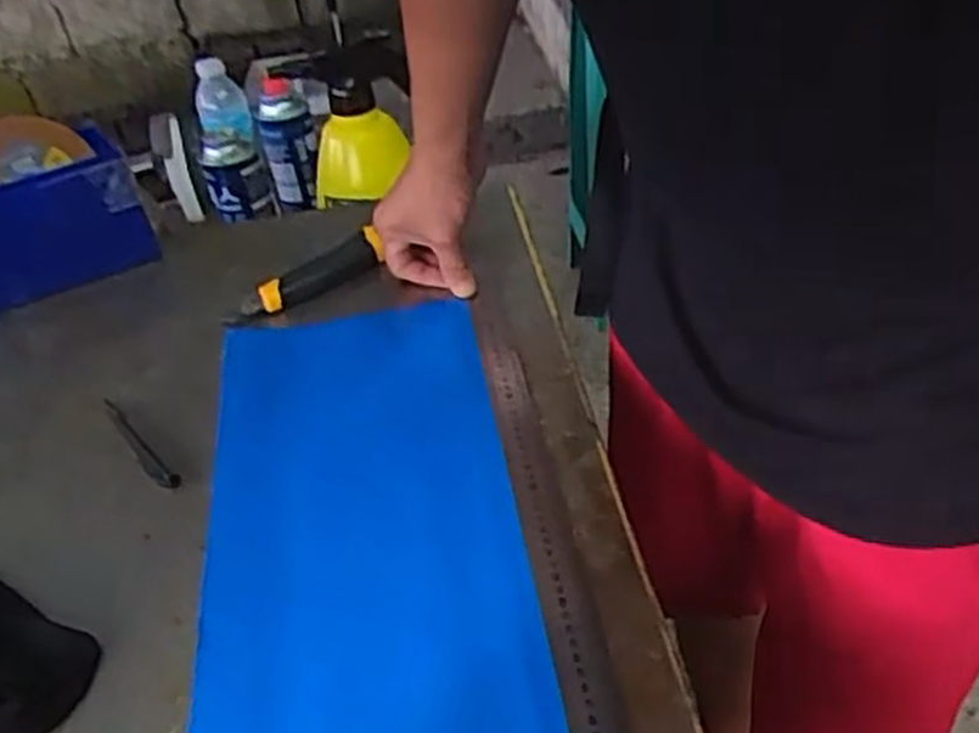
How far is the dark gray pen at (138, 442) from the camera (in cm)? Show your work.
Edge pixels: (103, 401), (177, 488)
Real size across the view ≈ 8.0 cm
Size in the image = √((177 - 103)² + (488 - 401)²) = 114 px
Focal length ≈ 950 px
Distance from the camera = focal length · real size / size in the image = 950 · 8.0 / 114 = 66.7 cm
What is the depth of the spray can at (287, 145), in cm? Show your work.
Edge pixels: (275, 76), (302, 210)
Real size across the view ≈ 17.4 cm
Size in the image = √((302 - 275)² + (210 - 76)²) = 137 px
Distance from the camera = focal length · real size / size in the image = 950 · 17.4 / 137 = 120.7 cm
